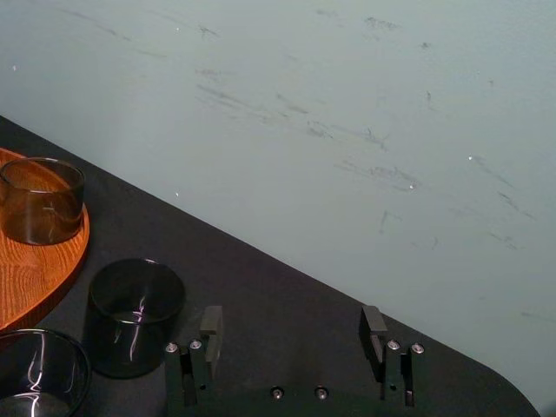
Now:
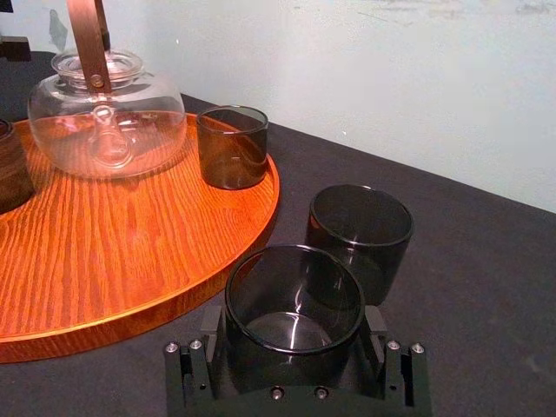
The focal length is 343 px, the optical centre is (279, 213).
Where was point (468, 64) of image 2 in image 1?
[275, 160]
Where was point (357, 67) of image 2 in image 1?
[191, 141]
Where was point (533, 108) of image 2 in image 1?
[317, 203]
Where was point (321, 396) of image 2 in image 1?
on the gripper
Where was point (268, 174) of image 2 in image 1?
[81, 230]
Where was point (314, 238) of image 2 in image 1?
[89, 311]
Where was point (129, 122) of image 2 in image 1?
out of view
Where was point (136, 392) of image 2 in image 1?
out of view
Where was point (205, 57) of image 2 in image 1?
[43, 92]
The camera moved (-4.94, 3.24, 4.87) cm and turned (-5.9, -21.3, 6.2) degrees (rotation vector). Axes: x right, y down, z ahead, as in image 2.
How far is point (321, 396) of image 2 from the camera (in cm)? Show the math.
Same point in image 1: it moves with the camera, so can't triangulate
Estimated depth: about 12.2 cm
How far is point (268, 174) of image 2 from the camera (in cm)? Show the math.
Same point in image 1: (81, 230)
Lens distortion: small
Corrected for the turn = (81, 230) rotated by (5.9, 21.3, -6.2) degrees = (227, 207)
Disparity in x = 227 - 268 = -41 px
Pixels from centre = 227 - 279 = -52 px
Depth = (focal length * move right - pixels from centre * move ahead) / disparity = (343 * (-4.94) - (-52) * 4.87) / (-41) = (-1694.42 - (-253.24)) / (-41) = -1441.18 / (-41) = 35.2 cm
